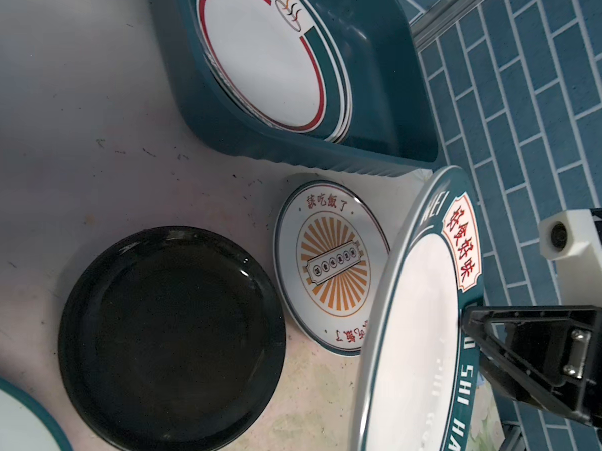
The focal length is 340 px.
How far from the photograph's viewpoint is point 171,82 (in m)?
0.321

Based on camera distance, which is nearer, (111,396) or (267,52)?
(111,396)

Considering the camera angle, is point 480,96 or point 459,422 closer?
point 459,422

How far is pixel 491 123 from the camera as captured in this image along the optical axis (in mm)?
595

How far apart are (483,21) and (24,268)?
71.3cm

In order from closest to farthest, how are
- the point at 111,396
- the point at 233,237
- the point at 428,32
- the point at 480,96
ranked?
1. the point at 111,396
2. the point at 233,237
3. the point at 480,96
4. the point at 428,32

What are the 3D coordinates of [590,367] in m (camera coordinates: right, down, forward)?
(0.169, 0.076, 0.165)

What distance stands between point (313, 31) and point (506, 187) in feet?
1.349

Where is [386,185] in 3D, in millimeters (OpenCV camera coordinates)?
(129, -51, 496)

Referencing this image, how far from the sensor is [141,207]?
0.273 m

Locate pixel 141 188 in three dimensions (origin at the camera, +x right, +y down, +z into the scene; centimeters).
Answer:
(-11.5, -2.3, 27.8)

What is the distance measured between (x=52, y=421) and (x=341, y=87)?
39.0 cm

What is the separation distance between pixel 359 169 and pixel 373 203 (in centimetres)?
6.4

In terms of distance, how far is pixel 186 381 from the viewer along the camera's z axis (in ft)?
0.794

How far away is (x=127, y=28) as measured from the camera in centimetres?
31.5

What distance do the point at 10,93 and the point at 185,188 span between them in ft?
0.353

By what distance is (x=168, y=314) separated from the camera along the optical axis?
250mm

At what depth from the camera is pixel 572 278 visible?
21.4 centimetres

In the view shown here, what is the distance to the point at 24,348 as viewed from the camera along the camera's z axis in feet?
0.681

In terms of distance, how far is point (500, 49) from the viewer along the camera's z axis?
583mm

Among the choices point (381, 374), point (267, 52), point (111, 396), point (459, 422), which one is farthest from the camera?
point (267, 52)

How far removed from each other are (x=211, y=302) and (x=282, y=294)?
6.6 centimetres
